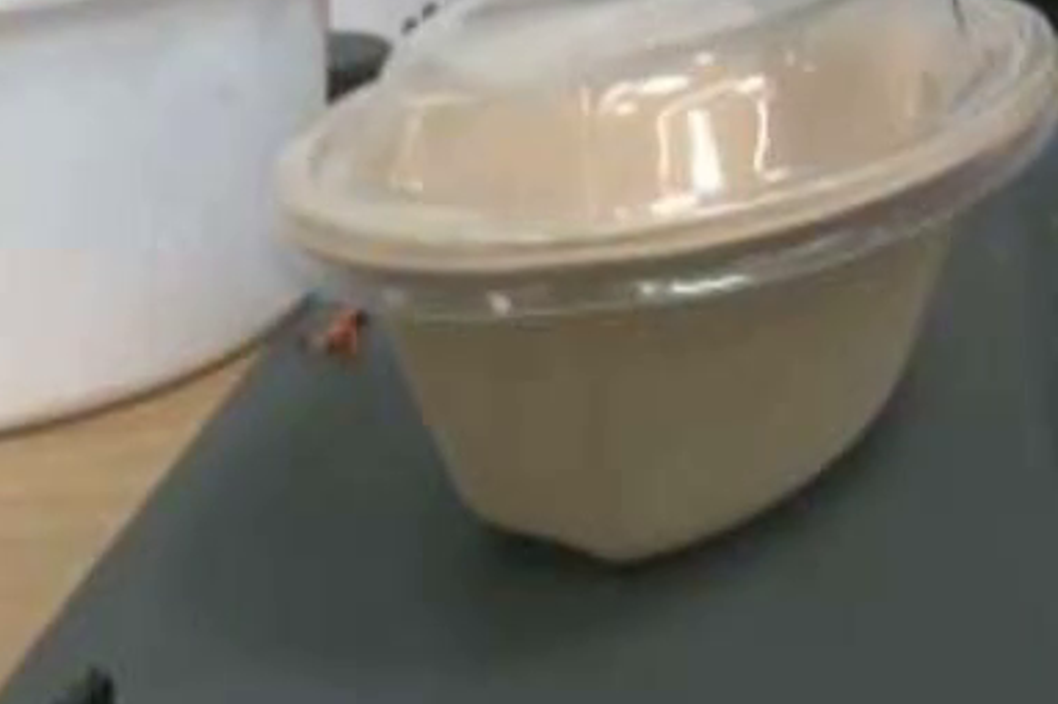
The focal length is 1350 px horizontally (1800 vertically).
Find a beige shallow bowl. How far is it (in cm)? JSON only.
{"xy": [642, 200], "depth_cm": 23.0}
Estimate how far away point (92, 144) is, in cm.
34.9
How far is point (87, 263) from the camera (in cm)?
36.2
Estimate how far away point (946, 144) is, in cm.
24.0
